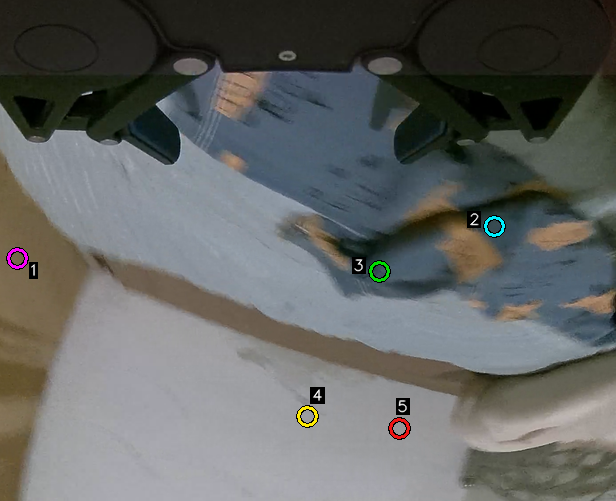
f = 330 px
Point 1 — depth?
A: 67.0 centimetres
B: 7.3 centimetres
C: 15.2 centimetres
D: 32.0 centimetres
A
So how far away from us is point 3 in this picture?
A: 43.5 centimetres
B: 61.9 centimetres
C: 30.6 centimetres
C
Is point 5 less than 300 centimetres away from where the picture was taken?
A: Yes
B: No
A
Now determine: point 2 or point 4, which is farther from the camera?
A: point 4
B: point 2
A
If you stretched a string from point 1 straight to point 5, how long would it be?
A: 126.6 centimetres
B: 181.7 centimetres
B
